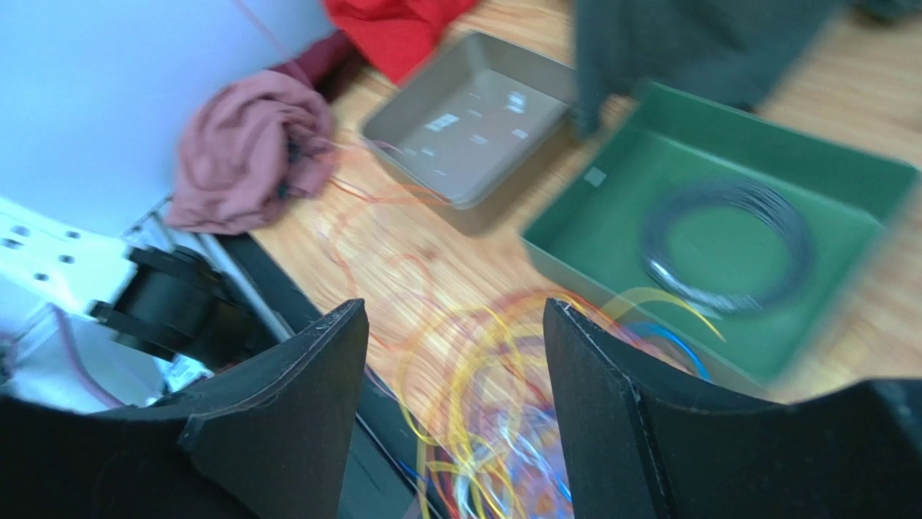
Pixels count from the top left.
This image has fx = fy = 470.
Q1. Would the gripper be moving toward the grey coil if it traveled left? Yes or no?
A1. No.

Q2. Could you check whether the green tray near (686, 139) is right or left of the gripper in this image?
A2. right

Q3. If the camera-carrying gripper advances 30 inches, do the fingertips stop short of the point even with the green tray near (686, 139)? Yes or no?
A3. No.

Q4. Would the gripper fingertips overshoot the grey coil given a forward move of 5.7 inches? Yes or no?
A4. No.

